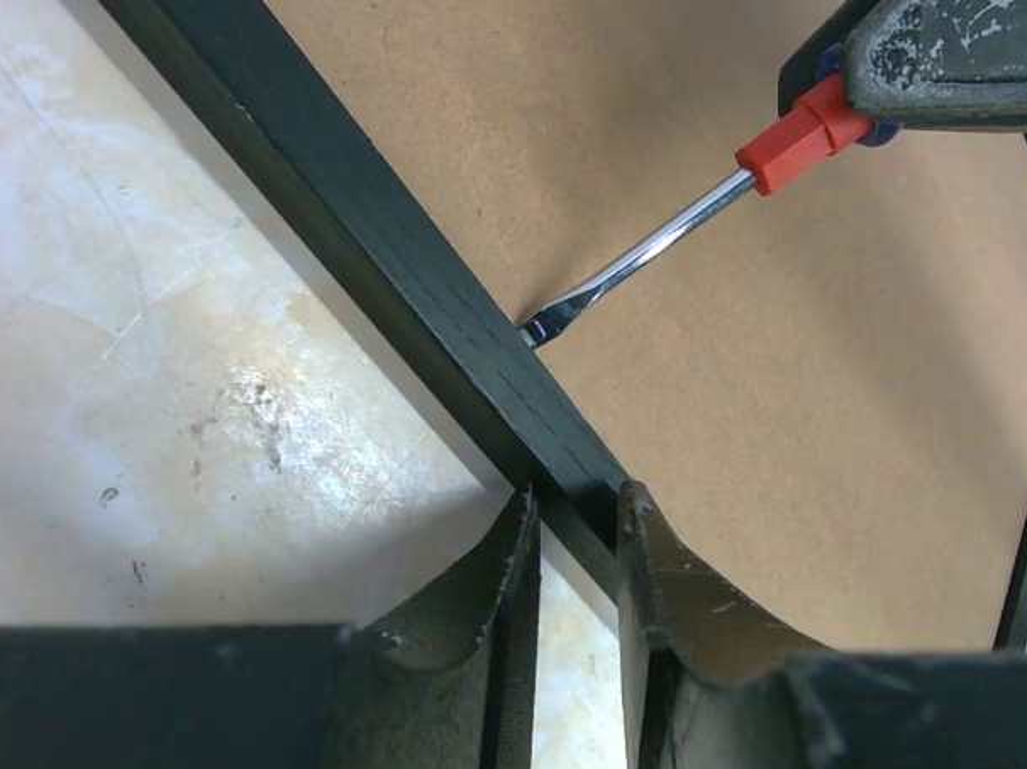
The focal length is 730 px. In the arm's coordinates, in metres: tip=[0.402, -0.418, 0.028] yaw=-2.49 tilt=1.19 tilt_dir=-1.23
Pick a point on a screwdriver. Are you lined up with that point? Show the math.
Screwdriver: pixel (819, 127)
Going straight down, the gripper lands at: (580, 501)
Gap right in the image: about 0.017 m
Gap up in the image: about 0.067 m
Image right, in the arm's axes = (cos(yaw), sin(yaw)) = (cos(-2.49), sin(-2.49)) = (-0.795, -0.606)
Image up, in the arm's axes = (-sin(yaw), cos(yaw)) = (0.606, -0.795)
Move = gap right * image right + gap up * image up = 0.017 * (-0.795, -0.606) + 0.067 * (0.606, -0.795) = (0.027, -0.064) m
Target = tip + move = (0.402, -0.418) + (0.027, -0.064) = (0.429, -0.482) m
Distance to move = sqrt(0.027^2 + (-0.064)^2) = 0.069 m
Lined up (within 0.02 m)? 0.069 >= 0.02, so no
